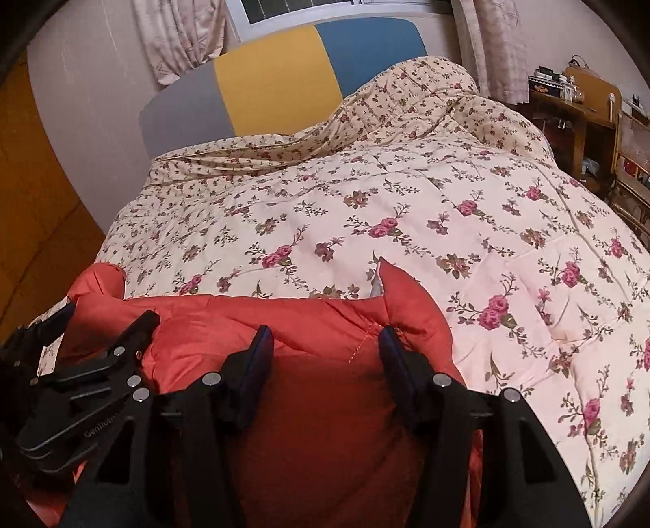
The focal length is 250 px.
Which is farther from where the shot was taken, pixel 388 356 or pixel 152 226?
pixel 152 226

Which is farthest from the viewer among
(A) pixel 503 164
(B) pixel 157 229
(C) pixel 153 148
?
(C) pixel 153 148

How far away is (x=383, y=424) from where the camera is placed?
0.285ft

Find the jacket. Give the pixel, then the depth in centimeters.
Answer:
(325, 406), 9.5 centimeters

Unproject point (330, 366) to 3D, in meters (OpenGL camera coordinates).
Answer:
(0.003, -0.044, -0.114)

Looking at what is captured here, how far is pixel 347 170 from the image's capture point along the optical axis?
1.505 feet

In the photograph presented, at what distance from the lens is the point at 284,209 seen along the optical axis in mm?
279

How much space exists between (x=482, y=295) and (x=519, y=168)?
229 mm

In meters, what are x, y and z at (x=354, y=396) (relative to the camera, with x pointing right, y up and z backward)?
(0.013, -0.053, -0.099)

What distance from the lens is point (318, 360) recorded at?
117mm

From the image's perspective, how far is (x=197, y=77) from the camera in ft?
2.017

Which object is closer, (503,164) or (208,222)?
(503,164)

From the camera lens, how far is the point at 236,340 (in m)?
0.125

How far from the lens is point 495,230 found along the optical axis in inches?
7.35

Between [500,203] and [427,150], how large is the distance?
284 millimetres

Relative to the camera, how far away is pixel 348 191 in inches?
10.63

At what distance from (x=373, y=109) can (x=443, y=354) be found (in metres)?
0.842

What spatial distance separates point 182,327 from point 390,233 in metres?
0.181
